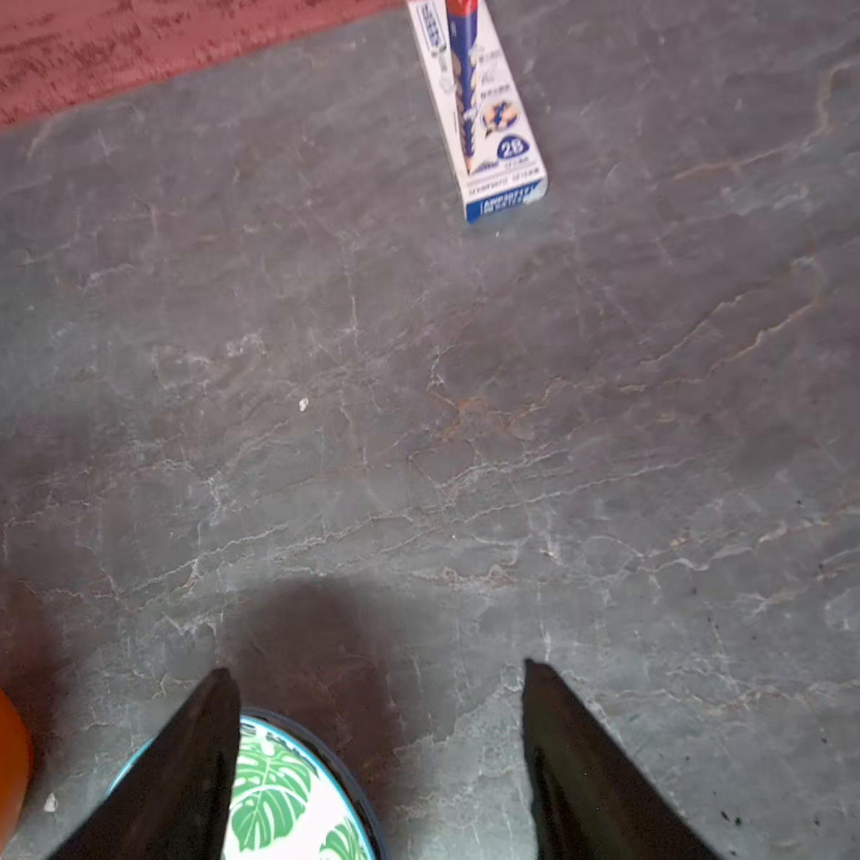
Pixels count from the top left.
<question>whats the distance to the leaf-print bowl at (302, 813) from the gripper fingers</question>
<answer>16.0 centimeters</answer>
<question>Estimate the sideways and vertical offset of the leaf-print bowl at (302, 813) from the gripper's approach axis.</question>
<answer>3.1 centimeters left, then 14.7 centimeters down</answer>
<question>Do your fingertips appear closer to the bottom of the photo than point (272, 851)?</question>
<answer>no</answer>
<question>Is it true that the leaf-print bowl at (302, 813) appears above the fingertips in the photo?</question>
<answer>no</answer>
